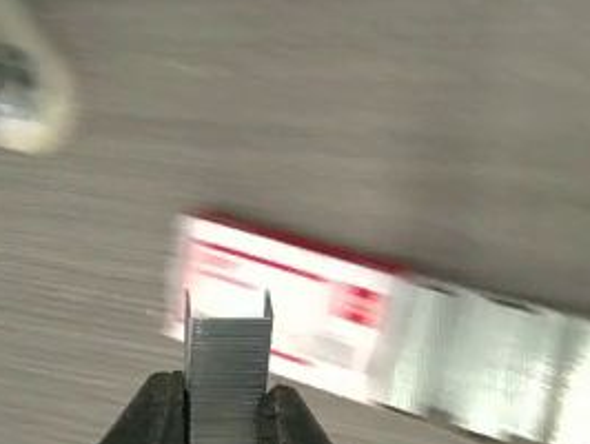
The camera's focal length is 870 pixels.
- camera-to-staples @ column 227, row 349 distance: 5.7 inches
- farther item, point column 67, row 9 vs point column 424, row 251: point column 67, row 9
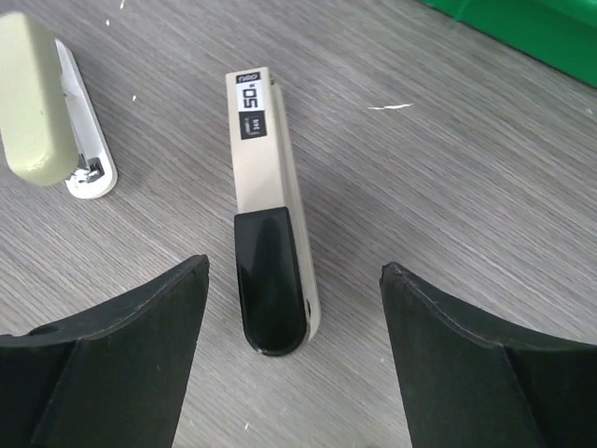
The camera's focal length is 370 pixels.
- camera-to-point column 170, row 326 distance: 4.2 inches
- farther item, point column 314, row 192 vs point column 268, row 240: point column 314, row 192
